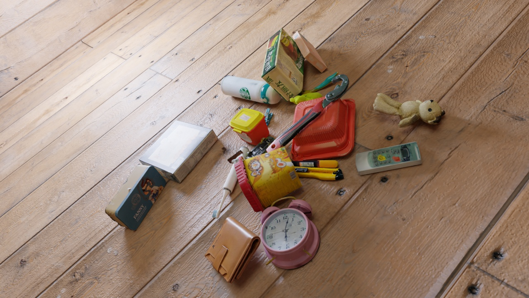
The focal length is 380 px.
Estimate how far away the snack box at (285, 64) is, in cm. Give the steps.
Edge pixels: (284, 29), (284, 99)
Physical span ≈ 21.0 cm
Apparent span = 99 - 29 = 70 px
Depth = focal length × physical span / apparent span = 380 × 21.0 / 70 = 114.0 cm
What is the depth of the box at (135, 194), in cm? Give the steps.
Edge pixels: (156, 169), (117, 223)
Physical span ≈ 17.9 cm
Apparent span = √((156 - 117)² + (223 - 169)²) = 67 px
Depth = focal length × physical span / apparent span = 380 × 17.9 / 67 = 101.5 cm
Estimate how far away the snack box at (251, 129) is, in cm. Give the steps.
Edge pixels: (240, 109), (267, 136)
Physical span ≈ 10.6 cm
Apparent span = √((267 - 240)² + (136 - 109)²) = 38 px
Depth = focal length × physical span / apparent span = 380 × 10.6 / 38 = 106.0 cm
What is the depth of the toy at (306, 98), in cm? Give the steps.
Edge pixels: (290, 101), (319, 93)
Physical span ≈ 8.5 cm
Apparent span = √((319 - 290)² + (101 - 93)²) = 30 px
Depth = focal length × physical span / apparent span = 380 × 8.5 / 30 = 107.7 cm
